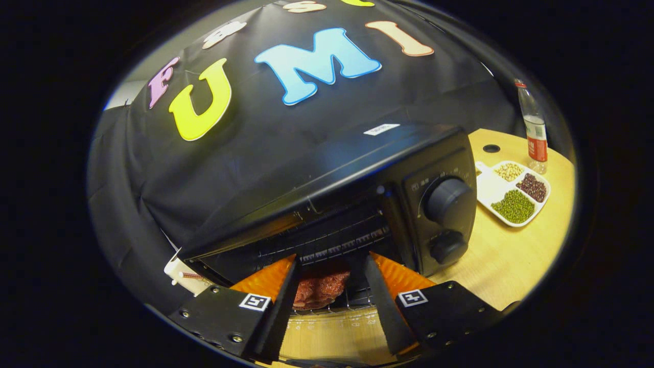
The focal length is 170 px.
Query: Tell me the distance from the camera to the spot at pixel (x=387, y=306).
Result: 61 mm.
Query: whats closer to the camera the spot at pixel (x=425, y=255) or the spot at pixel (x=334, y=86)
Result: The spot at pixel (x=425, y=255).
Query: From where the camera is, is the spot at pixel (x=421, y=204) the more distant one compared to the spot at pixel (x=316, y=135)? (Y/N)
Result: N.
